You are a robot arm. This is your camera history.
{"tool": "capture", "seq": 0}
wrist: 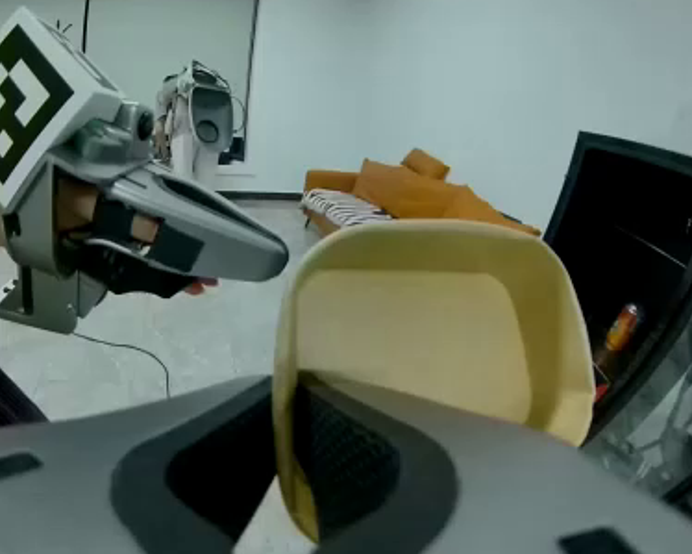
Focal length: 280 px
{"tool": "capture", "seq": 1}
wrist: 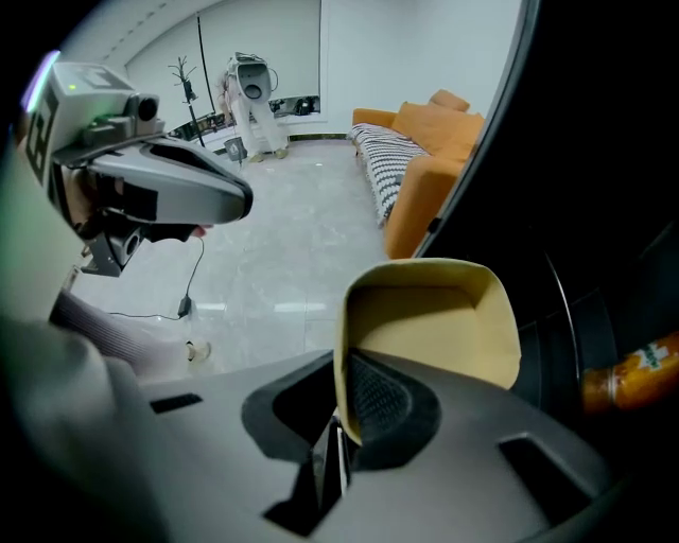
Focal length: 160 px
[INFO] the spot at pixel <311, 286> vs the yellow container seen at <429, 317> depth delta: 61 cm.
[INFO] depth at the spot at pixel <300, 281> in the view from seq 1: 76 cm.
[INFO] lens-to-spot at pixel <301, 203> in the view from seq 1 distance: 109 cm.
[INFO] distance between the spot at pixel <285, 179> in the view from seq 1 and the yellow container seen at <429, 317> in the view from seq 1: 159 cm.
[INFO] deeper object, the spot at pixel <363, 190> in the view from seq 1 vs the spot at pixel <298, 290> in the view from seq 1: The spot at pixel <363, 190> in the view from seq 1.
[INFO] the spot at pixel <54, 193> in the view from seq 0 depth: 7 cm.
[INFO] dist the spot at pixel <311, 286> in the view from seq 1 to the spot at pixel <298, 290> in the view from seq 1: 6 cm.
